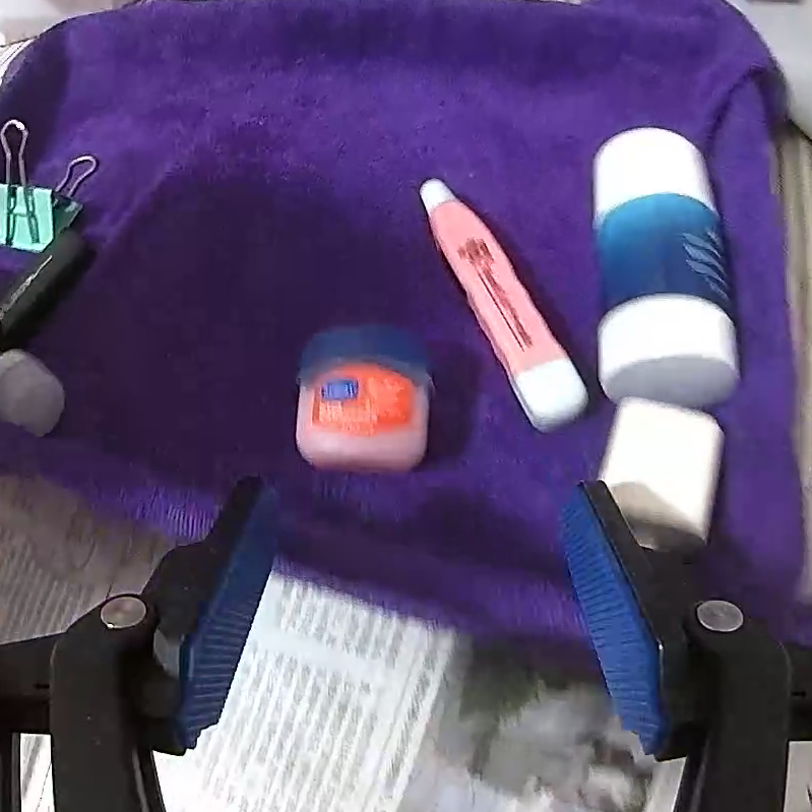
Suppose the white cap at pixel (672, 345) stays put and the pink pen-shaped tube gets nudged away from it. Seen from the camera, does the pink pen-shaped tube slide right or left? Answer in JSON. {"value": "left"}
If someone accidentally deleted half the image and the white cap at pixel (672, 345) survived, which half went, left or right? Answer in JSON. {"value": "left"}
Were the pink pen-shaped tube exchanged with an item placed at the very middle of the picture, in which direction, right or left, would the item be carried? Answer in JSON. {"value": "right"}
